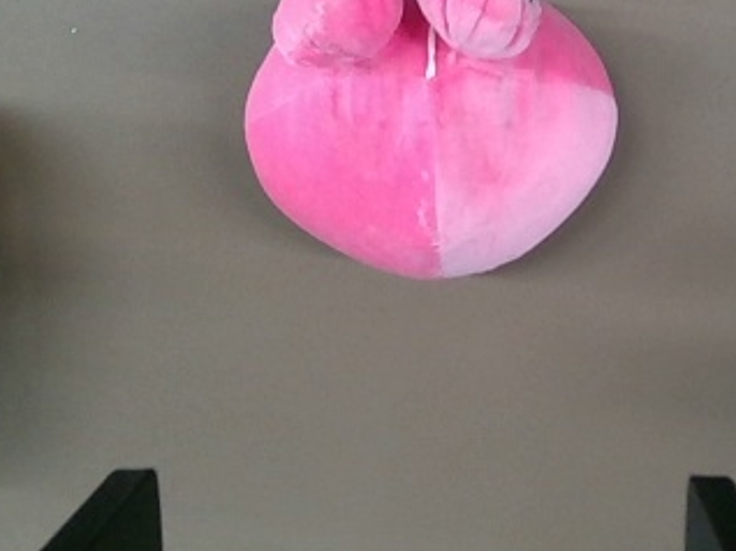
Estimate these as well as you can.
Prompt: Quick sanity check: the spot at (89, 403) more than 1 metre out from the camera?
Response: no

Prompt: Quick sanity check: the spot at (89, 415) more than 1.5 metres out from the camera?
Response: no

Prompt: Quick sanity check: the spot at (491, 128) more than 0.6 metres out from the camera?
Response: no

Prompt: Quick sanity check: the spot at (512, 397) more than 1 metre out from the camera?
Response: no

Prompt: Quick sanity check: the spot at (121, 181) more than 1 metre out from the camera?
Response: no

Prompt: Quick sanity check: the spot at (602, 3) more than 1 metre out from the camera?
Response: no

